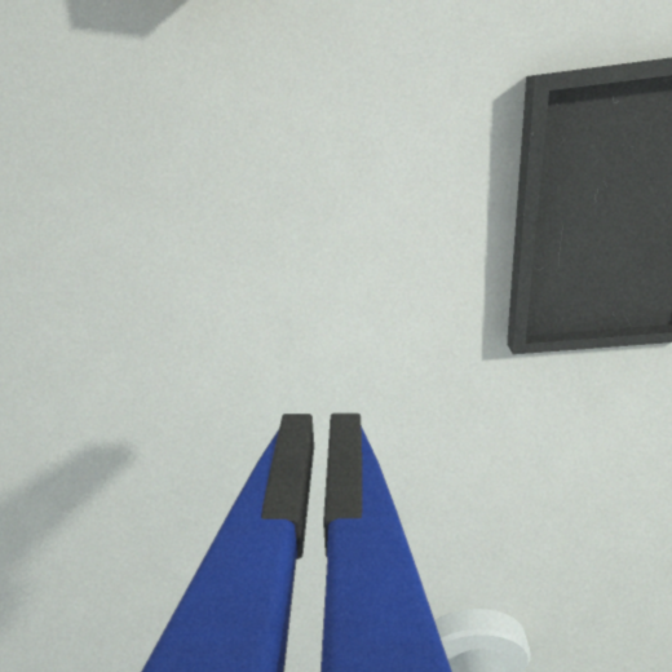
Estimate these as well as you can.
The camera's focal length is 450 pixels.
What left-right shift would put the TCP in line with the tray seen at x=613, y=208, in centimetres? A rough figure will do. Right 13 cm
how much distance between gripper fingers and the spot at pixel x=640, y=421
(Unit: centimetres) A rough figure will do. 23 cm
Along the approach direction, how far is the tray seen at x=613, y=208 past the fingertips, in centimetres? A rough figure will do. 11 cm
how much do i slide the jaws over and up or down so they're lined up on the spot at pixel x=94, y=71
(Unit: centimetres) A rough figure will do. Left 10 cm, then up 10 cm
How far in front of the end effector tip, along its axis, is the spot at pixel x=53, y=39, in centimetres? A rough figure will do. 12 cm
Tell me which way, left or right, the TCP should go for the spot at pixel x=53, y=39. Left
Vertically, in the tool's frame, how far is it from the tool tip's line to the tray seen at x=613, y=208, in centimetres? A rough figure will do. Up 4 cm
